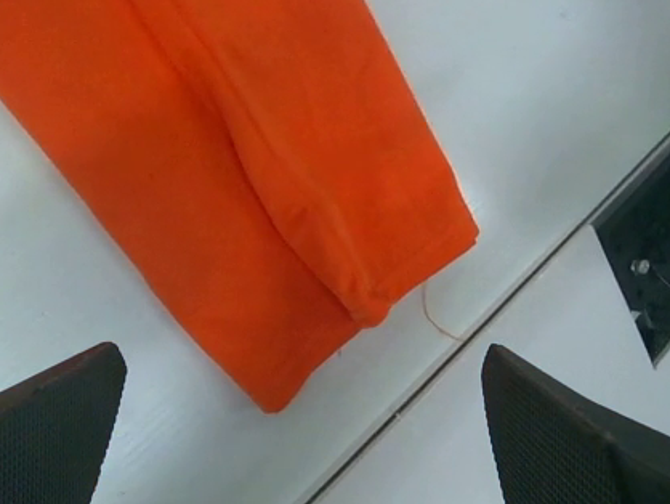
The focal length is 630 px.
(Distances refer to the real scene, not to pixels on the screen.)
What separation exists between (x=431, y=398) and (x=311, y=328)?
0.094 meters

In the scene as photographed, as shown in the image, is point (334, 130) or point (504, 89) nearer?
point (334, 130)

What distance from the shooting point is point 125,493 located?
0.942 feet

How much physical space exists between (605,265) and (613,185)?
5.5 centimetres

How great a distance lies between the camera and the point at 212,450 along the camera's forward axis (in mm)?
306

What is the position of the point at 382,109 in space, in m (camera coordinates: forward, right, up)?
(0.329, 0.024, 0.073)

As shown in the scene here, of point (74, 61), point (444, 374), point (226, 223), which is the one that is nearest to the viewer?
point (74, 61)

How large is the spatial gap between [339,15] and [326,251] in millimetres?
119

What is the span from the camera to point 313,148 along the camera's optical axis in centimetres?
31.4

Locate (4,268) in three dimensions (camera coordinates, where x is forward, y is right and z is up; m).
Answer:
(0.259, -0.138, -0.007)

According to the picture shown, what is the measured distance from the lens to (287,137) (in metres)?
0.303

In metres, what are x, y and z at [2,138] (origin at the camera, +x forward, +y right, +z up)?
(0.257, -0.137, 0.046)

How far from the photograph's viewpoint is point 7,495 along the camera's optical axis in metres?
0.092

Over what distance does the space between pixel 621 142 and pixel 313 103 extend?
0.235 metres

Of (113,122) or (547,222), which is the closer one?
(113,122)

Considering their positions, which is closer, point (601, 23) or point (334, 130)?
point (334, 130)

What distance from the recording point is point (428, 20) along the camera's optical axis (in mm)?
353

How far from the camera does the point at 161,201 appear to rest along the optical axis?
28.3cm

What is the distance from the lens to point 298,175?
0.299 metres

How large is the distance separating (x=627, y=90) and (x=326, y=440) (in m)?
0.307

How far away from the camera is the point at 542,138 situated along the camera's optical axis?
398mm

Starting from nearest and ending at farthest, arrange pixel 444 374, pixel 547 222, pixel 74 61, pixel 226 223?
pixel 74 61 < pixel 226 223 < pixel 444 374 < pixel 547 222

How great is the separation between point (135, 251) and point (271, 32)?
121 mm
